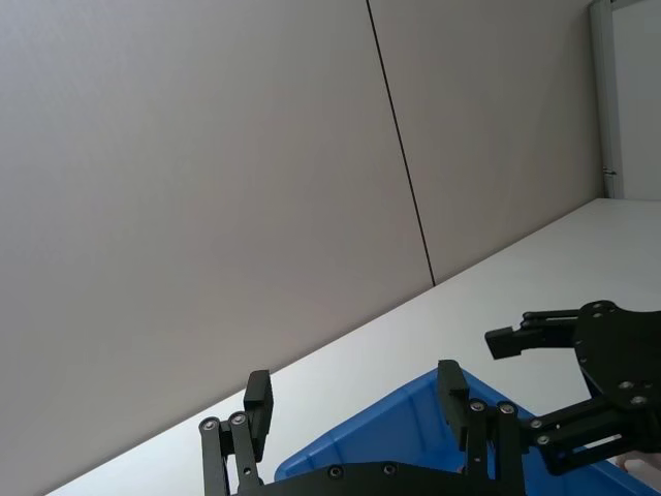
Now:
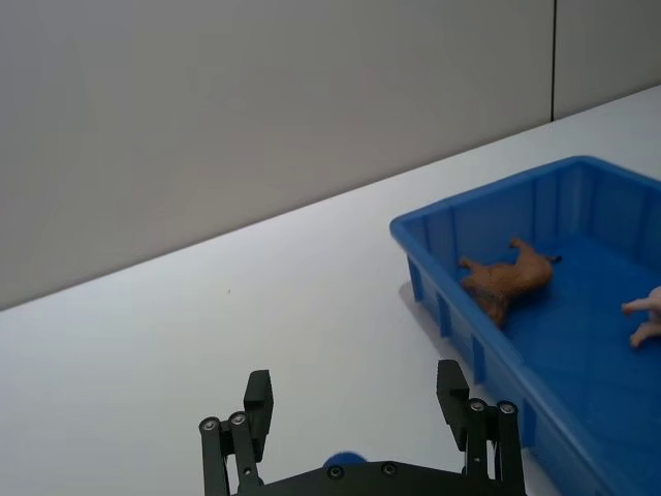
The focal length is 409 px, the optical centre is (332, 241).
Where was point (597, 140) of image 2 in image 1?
[473, 306]
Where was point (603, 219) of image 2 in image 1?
hidden
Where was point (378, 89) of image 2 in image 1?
[268, 287]
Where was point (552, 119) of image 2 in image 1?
[433, 283]
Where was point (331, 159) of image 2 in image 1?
[228, 360]
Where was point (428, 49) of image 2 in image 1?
[310, 245]
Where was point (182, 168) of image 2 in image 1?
[61, 403]
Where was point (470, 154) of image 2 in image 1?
[366, 330]
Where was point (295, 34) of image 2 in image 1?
[179, 254]
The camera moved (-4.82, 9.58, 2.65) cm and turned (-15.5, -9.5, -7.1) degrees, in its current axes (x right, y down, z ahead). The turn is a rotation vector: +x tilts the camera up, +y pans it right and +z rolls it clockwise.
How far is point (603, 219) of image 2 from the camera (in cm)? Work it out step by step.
Match in image 1: hidden, so can't triangulate
Depth by eye ≈ 31.4 cm
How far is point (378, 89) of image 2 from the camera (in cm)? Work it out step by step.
Match in image 1: (268, 287)
Lens distortion: small
Without the rotation = (268, 287) rotated by (15.5, 9.5, 7.1) degrees = (338, 172)
Parallax in y = 172 - 89 = 83 px
Pixels from centre = 172 - 241 = -69 px
Depth = (focal length · move down - pixels from centre · move ahead) / parallax = (409 · 9.58 - (-69) · 2.65) / 83 = (3918.22 - (-182.85)) / 83 = 4101.07 / 83 = 49.4 cm
